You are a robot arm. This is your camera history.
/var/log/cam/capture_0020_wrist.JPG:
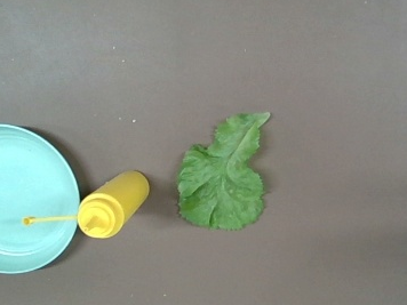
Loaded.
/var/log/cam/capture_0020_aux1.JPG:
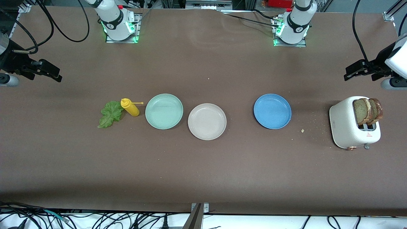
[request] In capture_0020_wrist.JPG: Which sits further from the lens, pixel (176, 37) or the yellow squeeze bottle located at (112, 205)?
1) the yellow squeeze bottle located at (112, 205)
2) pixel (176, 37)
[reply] 2) pixel (176, 37)
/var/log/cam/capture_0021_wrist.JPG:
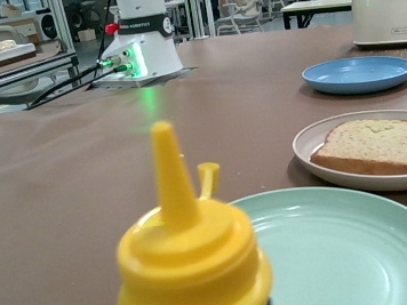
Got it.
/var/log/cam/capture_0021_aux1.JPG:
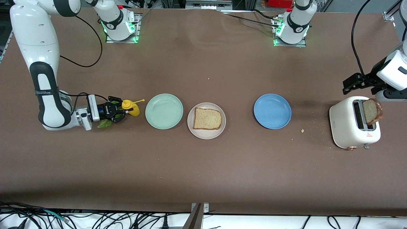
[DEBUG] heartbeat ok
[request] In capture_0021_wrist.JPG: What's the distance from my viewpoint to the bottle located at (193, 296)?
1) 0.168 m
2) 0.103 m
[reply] 2) 0.103 m
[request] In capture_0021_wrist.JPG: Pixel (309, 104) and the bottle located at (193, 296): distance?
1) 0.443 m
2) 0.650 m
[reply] 2) 0.650 m
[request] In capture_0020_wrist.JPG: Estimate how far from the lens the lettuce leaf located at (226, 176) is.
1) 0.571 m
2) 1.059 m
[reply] 1) 0.571 m
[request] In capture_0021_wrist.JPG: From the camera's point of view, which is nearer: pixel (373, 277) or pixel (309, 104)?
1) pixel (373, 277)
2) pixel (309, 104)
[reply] 1) pixel (373, 277)
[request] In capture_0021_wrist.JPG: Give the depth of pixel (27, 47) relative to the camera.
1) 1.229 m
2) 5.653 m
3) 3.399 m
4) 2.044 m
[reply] 4) 2.044 m
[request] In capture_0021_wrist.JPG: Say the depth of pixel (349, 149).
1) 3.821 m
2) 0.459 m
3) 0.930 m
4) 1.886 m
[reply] 2) 0.459 m
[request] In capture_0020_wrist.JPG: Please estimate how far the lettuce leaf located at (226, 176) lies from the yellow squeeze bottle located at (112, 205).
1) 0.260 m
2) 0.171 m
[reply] 2) 0.171 m
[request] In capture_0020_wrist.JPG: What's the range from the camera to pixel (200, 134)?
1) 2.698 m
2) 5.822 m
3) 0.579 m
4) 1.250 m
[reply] 3) 0.579 m
